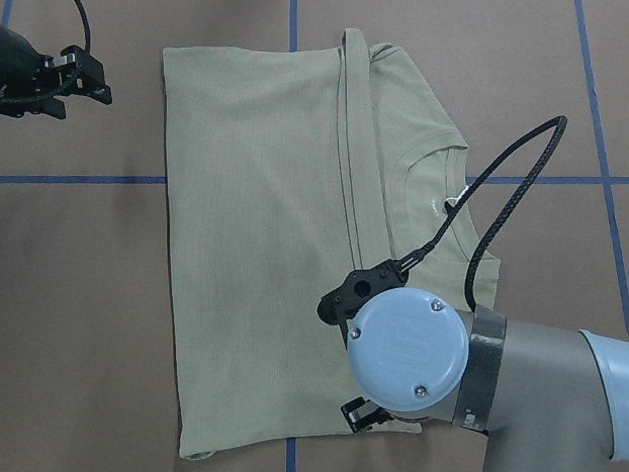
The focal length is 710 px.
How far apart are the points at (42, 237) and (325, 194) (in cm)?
35.0
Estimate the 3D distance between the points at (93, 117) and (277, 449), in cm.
49.2
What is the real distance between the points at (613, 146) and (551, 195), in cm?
11.7
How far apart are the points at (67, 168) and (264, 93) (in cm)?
27.0
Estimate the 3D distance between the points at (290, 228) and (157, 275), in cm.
17.1
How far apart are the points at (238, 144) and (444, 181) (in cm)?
26.6
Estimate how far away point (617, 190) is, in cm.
89.7
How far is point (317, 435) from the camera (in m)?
0.786
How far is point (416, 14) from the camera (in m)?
0.990
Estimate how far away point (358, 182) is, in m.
0.892
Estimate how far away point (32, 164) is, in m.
0.899
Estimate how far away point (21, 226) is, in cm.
86.9
